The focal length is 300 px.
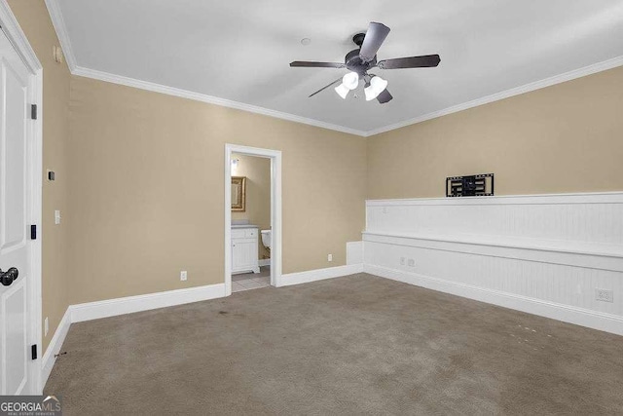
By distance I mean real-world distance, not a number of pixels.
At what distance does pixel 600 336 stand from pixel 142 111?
5.59 metres

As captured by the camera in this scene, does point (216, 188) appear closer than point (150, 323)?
No

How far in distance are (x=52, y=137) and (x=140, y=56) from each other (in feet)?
3.98

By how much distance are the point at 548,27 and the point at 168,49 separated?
3.48 m

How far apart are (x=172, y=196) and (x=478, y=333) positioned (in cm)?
388

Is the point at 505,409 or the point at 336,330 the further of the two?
the point at 336,330

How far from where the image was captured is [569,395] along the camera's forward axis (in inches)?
79.0

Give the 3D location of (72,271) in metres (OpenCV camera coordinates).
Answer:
(-2.61, 0.69, 3.22)

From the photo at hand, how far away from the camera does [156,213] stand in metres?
3.75

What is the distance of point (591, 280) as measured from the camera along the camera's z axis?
314 centimetres

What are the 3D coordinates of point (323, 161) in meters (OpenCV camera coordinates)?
(0.22, -0.85, 5.38)

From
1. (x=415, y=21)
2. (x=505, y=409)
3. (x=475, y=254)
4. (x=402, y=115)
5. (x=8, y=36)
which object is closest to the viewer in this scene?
(x=8, y=36)

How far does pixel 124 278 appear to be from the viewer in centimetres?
352

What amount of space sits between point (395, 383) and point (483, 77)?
3449 millimetres

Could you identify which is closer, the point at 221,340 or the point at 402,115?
the point at 221,340

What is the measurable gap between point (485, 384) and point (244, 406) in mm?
1693

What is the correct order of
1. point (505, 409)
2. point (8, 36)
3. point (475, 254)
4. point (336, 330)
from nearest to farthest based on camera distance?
point (8, 36), point (505, 409), point (336, 330), point (475, 254)

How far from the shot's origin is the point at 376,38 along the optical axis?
218 centimetres

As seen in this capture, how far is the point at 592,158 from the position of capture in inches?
129

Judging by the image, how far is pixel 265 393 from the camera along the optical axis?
6.66ft

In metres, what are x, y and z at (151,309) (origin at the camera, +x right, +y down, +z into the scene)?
(-1.99, 1.26, 3.67)

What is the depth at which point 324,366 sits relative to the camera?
2.37 metres

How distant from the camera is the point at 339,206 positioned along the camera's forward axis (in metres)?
5.57
